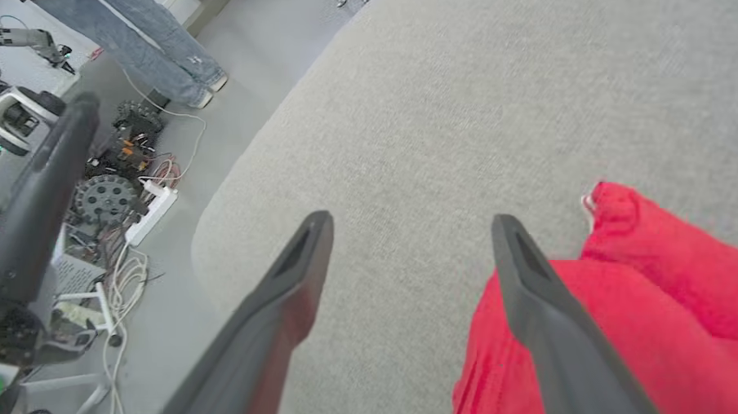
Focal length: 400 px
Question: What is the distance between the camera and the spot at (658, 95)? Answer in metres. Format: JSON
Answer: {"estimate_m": 0.228}

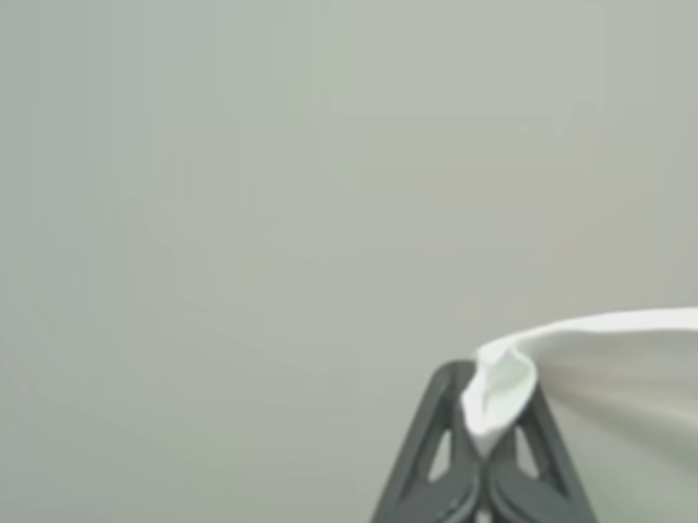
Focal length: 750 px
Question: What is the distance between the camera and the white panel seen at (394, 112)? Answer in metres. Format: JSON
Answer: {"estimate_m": 0.602}

